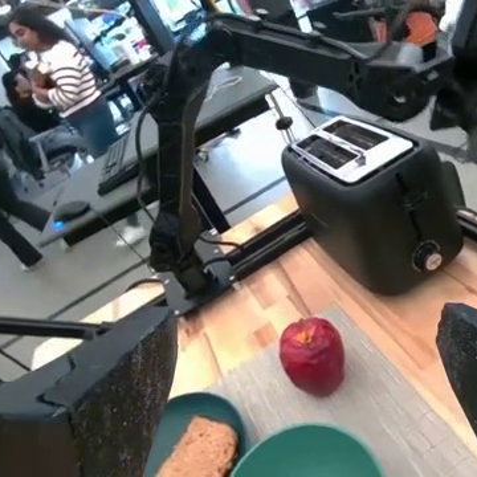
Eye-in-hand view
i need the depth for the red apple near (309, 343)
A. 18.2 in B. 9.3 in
A
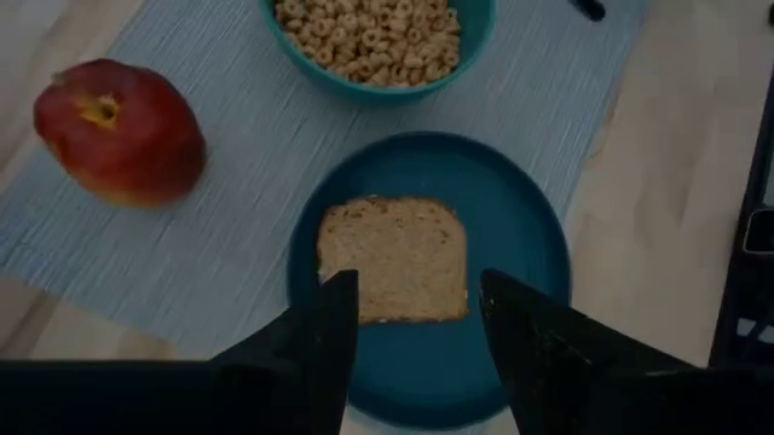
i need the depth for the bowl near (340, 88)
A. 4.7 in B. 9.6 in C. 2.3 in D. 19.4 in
B
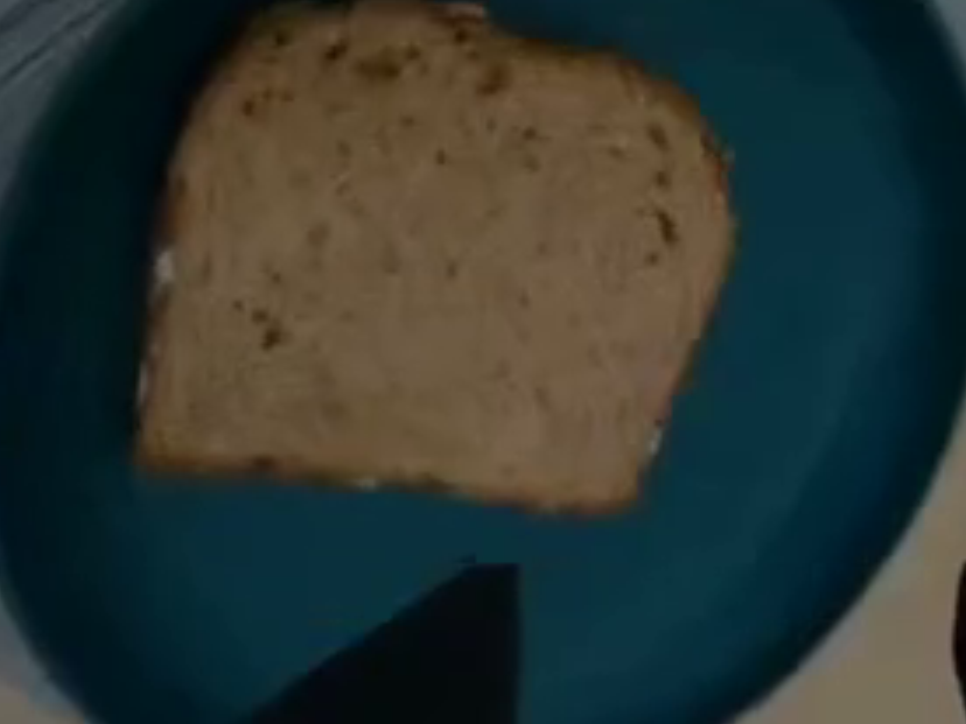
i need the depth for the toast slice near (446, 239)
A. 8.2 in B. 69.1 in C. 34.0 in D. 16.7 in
A
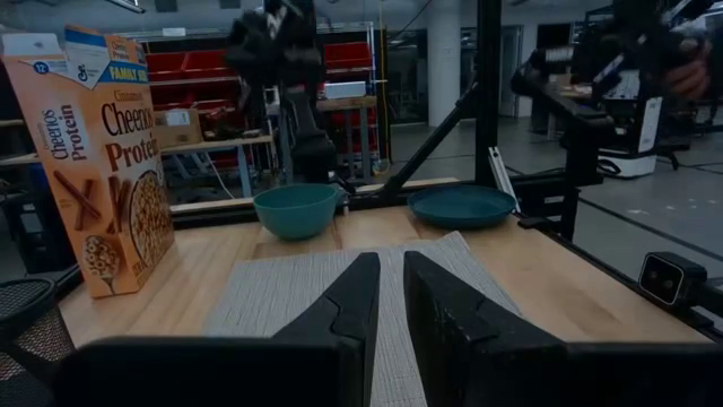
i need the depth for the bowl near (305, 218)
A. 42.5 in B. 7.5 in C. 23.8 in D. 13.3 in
C
